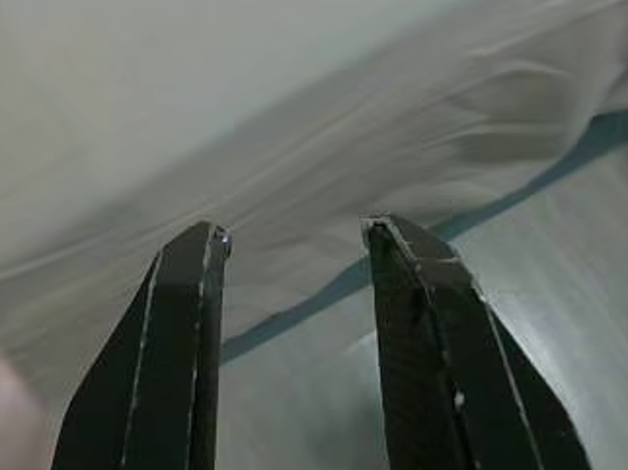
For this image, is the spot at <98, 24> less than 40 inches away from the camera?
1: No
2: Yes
2
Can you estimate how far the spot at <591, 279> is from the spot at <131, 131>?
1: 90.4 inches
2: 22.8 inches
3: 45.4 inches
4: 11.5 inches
2
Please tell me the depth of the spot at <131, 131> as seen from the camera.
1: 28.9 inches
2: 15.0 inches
2
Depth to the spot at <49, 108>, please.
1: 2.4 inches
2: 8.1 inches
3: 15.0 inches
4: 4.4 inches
3
